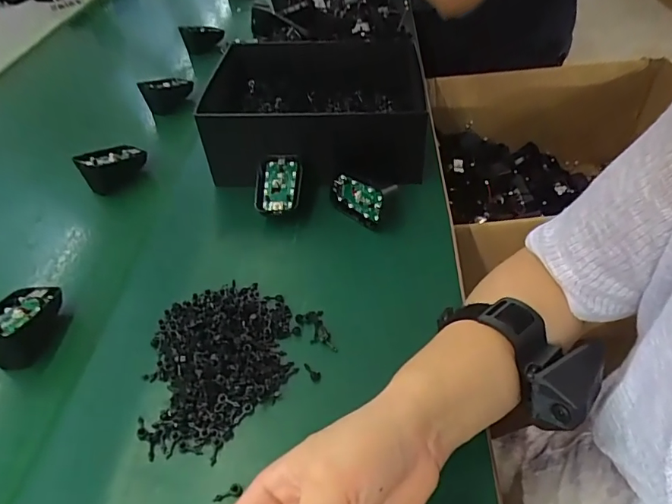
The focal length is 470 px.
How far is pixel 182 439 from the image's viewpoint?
1.076 ft

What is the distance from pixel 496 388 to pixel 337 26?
0.59m

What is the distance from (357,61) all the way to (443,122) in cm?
30.6

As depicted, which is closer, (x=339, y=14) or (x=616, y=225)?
(x=616, y=225)

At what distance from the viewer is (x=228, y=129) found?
18.82 inches

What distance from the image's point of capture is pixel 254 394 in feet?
1.13

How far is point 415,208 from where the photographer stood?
1.533 ft

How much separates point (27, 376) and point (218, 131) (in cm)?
26.4

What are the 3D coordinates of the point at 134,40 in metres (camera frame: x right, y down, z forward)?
(-0.464, -0.490, 1.137)

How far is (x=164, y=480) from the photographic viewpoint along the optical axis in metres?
0.31

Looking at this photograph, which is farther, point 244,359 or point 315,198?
point 315,198

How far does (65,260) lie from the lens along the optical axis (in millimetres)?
470

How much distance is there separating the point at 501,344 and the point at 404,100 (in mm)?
416

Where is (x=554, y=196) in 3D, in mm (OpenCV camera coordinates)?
(371, -95, 773)

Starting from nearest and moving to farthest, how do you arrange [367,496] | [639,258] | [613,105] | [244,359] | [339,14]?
[367,496] → [639,258] → [244,359] → [339,14] → [613,105]

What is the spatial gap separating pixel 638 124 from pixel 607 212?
2.370ft

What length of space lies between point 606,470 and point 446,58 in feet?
2.26

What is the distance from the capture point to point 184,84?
66.9 centimetres

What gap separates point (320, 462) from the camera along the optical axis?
8.32 inches

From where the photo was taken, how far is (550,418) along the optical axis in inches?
10.42

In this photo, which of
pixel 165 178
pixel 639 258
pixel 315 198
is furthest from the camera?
pixel 165 178

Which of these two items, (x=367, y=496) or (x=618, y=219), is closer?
(x=367, y=496)

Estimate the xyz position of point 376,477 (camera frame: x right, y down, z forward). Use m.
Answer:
(0.018, 0.100, 0.210)
